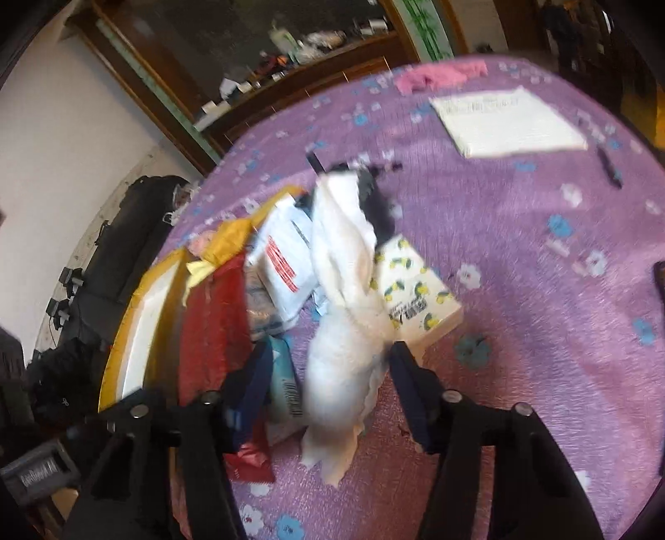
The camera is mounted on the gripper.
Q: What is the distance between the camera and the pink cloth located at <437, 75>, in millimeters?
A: Close to 330 millimeters.
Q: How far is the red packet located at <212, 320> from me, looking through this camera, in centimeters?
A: Around 16.3 centimeters.
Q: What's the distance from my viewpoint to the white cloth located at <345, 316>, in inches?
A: Close to 4.7 inches.
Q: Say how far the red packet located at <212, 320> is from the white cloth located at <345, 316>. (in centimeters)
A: approx 10.0 centimeters
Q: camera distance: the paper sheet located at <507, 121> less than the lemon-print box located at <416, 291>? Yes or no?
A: No
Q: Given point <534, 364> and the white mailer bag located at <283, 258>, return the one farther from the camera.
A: The white mailer bag located at <283, 258> is the farther one.
